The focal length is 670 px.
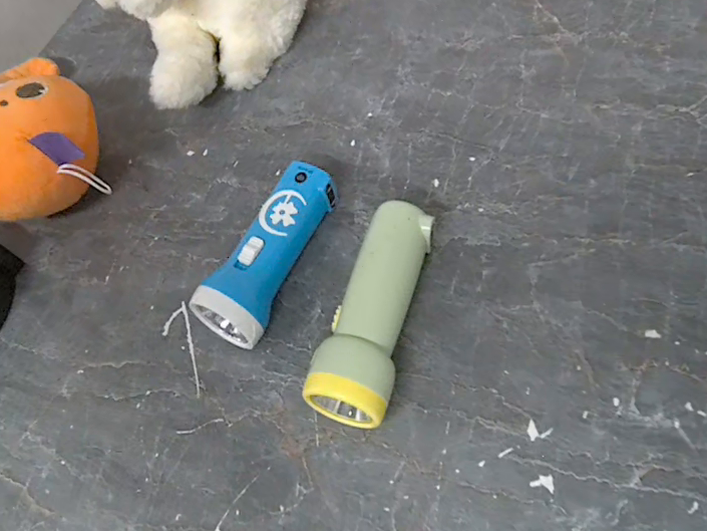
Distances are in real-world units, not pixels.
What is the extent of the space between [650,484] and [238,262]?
0.245 m

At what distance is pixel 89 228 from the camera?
1.709ft

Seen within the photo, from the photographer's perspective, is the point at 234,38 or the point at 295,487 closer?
the point at 295,487

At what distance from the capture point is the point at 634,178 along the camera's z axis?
388 millimetres

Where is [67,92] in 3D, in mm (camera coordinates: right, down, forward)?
(-218, -121, 500)

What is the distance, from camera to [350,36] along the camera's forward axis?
1.706 ft

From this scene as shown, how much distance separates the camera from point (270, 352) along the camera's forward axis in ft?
1.367

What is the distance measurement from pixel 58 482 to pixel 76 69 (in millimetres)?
371

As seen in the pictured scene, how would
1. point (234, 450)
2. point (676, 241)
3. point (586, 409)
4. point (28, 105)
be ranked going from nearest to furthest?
1. point (586, 409)
2. point (676, 241)
3. point (234, 450)
4. point (28, 105)

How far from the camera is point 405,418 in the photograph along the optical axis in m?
0.369

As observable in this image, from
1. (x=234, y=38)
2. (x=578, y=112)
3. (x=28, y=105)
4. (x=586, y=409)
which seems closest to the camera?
(x=586, y=409)

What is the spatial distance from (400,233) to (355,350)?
0.237 feet

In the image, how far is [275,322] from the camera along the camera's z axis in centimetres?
42.4

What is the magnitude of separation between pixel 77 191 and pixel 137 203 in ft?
0.149

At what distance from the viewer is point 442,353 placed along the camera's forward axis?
14.92 inches

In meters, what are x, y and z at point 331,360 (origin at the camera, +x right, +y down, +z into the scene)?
(-0.013, 0.047, 0.353)

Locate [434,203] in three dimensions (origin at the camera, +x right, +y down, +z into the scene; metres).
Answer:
(0.049, -0.036, 0.426)

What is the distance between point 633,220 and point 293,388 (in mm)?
211

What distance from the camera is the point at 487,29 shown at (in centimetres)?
47.7

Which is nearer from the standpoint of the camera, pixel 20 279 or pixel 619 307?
pixel 619 307

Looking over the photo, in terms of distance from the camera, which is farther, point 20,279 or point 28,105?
point 20,279

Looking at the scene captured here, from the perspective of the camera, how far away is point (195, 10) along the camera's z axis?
50.5 cm

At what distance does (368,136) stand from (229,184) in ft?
0.355
